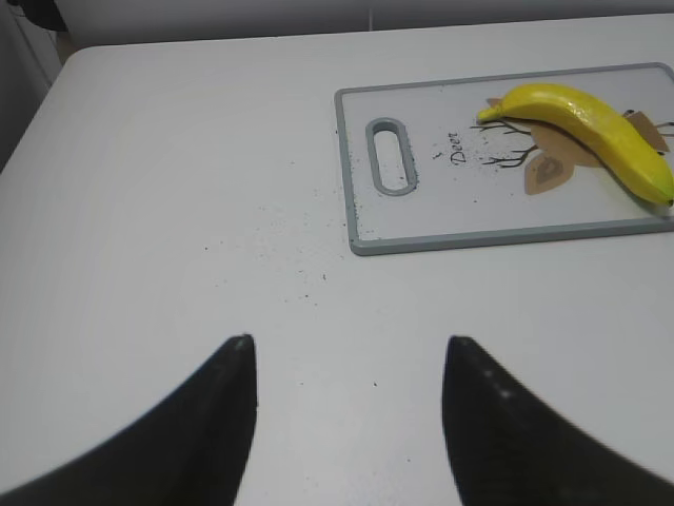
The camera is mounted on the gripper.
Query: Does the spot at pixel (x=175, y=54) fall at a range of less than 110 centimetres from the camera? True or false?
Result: true
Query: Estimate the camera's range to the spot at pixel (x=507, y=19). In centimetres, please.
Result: approximately 68.8 centimetres
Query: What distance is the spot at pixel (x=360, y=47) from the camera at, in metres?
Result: approximately 0.628 metres
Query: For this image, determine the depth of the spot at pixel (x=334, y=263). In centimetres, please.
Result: approximately 42.4 centimetres
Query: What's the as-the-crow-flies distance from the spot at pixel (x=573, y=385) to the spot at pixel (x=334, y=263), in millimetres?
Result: approximately 194 millimetres
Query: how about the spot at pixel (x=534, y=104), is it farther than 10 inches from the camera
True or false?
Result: true
